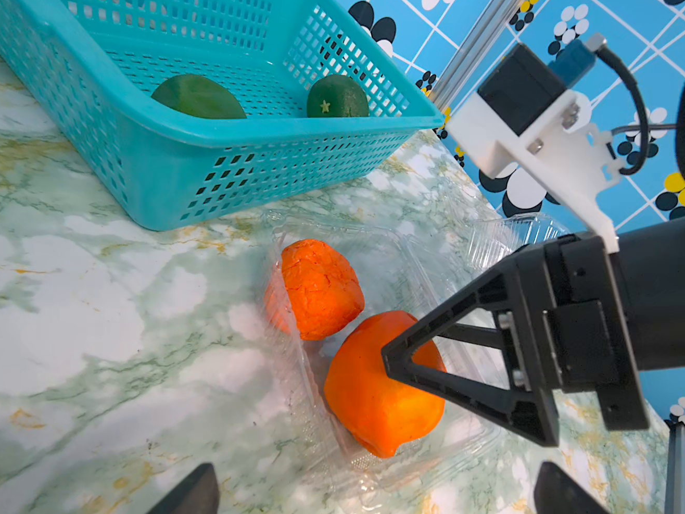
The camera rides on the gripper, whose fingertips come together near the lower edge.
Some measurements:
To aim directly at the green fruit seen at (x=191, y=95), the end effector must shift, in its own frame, up.
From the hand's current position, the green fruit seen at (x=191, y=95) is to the left.
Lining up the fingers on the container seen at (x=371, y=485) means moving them 0.1 cm to the right and 11.6 cm down.
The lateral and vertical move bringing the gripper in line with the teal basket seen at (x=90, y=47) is 11.4 cm to the left and 10.4 cm up.
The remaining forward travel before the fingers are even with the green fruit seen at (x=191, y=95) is 19.5 cm.
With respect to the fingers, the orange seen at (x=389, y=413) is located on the right.
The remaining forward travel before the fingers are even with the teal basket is 10.6 cm.
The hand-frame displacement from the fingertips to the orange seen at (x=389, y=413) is 1.1 cm to the right, 5.7 cm down and 7.7 cm forward.
